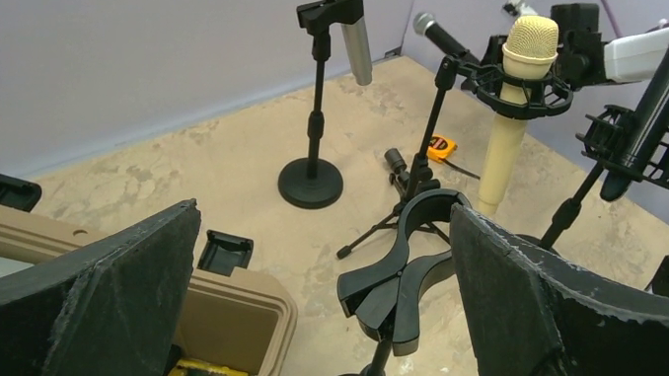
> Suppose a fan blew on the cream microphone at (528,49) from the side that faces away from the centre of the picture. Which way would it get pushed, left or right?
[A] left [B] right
[A] left
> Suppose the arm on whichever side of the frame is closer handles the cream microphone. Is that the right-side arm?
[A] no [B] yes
[B] yes
